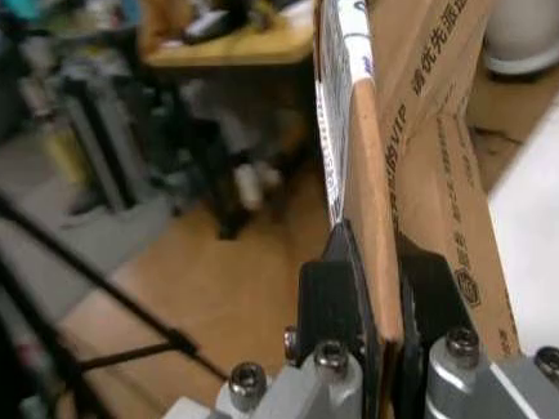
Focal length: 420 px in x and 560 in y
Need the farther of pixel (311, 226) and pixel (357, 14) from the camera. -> Pixel (311, 226)
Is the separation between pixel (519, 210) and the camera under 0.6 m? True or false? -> True
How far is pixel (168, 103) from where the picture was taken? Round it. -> Approx. 2.1 m
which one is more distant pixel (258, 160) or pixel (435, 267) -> Pixel (258, 160)
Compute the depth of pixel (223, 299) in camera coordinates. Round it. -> Approx. 1.9 m
